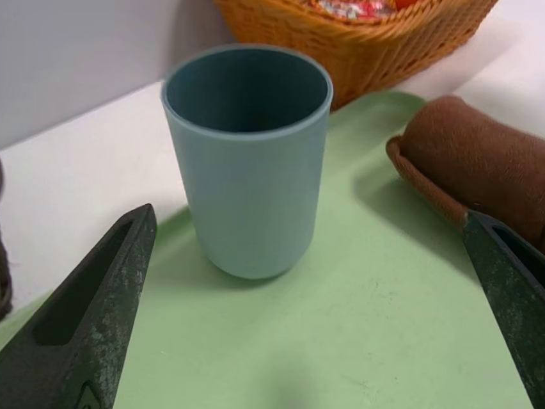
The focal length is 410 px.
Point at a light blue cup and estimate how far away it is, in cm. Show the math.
Location: (248, 93)
Edges: (222, 269), (254, 45)
Apparent size = √((254 − 222)² + (269 − 45)²) = 226 px
Actual size ≈ 11.3 cm
Depth = focal length × actual size ÷ apparent size = 410 × 11.3 ÷ 226 = 20.5 cm
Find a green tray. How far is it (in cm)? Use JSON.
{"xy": [342, 357], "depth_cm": 20.5}
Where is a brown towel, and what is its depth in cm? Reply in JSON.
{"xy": [481, 167], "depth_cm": 22.0}
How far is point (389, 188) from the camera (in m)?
0.286
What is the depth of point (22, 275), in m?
0.244
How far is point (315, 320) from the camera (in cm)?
22.0
